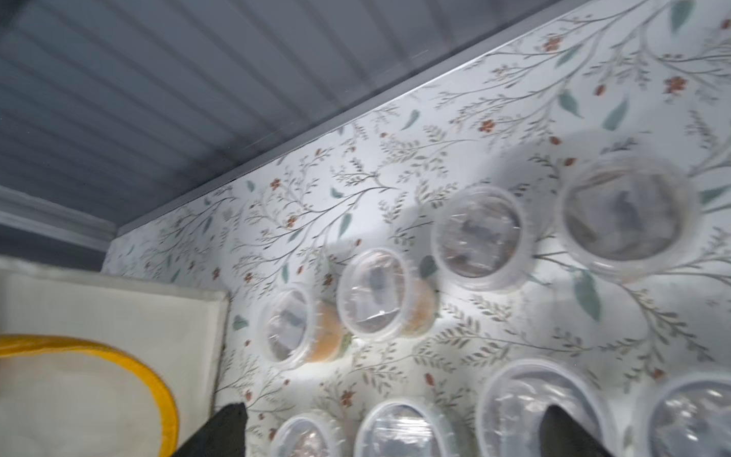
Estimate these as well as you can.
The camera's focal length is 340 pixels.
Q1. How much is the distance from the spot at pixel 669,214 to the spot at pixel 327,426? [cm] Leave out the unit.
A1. 24.8

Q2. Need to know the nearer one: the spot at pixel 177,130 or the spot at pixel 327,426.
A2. spot at pixel 327,426

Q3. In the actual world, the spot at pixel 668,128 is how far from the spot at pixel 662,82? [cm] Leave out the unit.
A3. 3.9

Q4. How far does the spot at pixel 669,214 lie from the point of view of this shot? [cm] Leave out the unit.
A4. 16.9

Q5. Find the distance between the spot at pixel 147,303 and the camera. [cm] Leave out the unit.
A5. 38.1

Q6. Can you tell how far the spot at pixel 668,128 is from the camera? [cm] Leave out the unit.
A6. 23.4

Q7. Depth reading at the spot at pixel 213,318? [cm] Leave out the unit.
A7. 44.0

